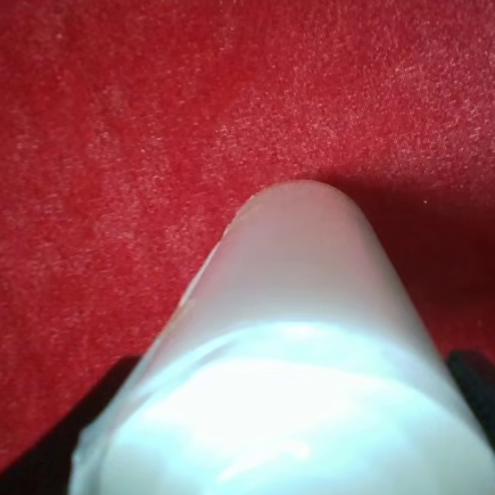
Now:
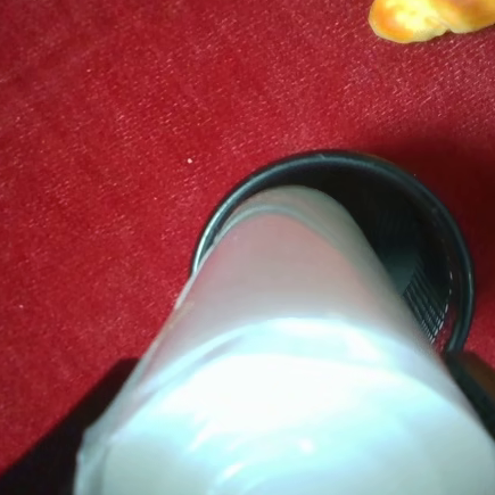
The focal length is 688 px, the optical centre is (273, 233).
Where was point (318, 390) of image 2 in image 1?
moved
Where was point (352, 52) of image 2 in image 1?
out of view
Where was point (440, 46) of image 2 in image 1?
out of view
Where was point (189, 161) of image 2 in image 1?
out of view
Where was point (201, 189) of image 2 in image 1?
out of view
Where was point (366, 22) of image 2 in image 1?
out of view
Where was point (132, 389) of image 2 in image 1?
on the gripper
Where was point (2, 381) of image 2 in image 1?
out of view
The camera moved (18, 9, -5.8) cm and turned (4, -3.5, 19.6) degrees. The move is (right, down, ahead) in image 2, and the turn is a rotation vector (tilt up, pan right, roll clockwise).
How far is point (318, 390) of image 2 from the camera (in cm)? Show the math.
Match in image 1: it moved, so can't triangulate
Depth ~ 7.7 cm
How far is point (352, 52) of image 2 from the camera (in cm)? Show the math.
Match in image 1: out of view, so can't triangulate
Depth ~ 29.4 cm
